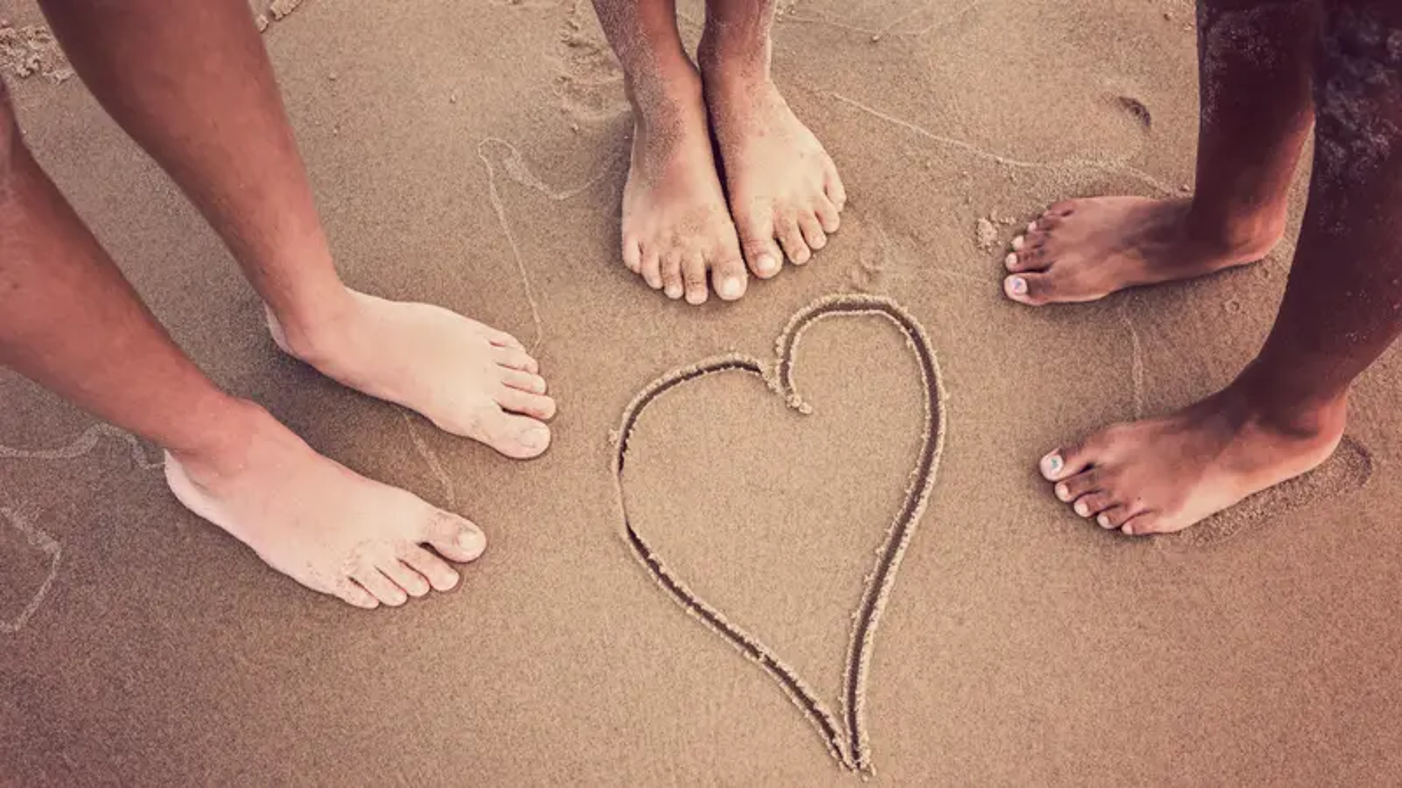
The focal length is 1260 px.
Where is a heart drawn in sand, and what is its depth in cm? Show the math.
Pixel: (887, 557)
Endpoints: (810, 305), (842, 764)
Apparent size = √((842 − 810)² + (764 − 305)²) = 460 px
Physical size ≈ 36.0 cm
Distance from the camera = focal length × physical size / apparent size = 1260 × 36.0 / 460 = 98.6 cm
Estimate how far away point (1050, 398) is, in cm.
103.4
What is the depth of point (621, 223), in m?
1.107
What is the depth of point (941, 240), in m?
1.089
